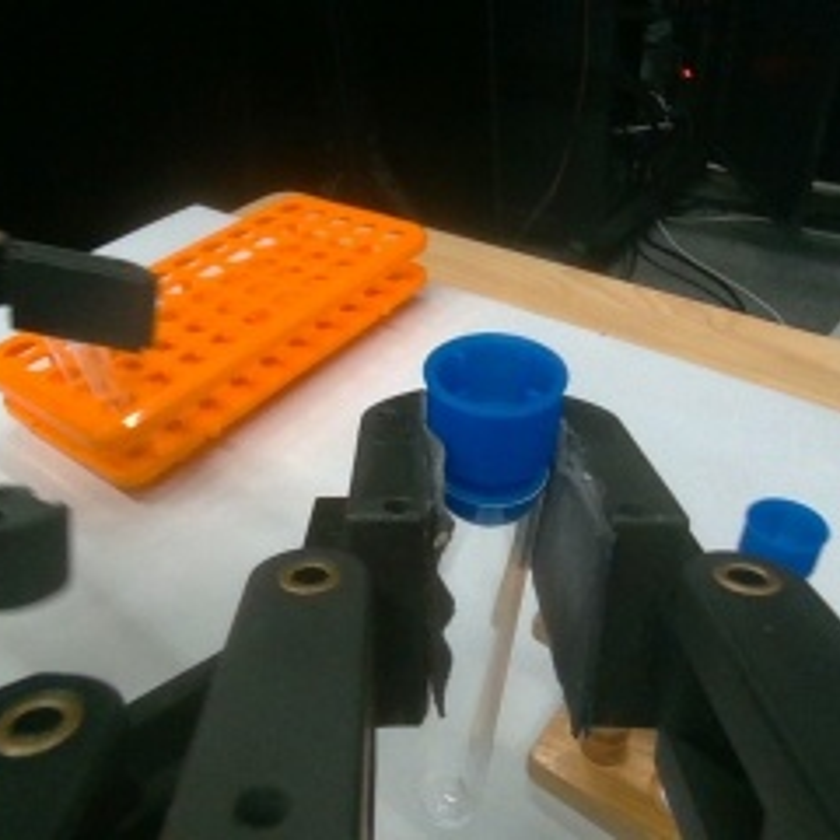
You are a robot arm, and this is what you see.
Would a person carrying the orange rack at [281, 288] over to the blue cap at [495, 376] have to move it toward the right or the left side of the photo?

right

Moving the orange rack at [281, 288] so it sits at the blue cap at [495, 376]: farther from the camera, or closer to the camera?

closer

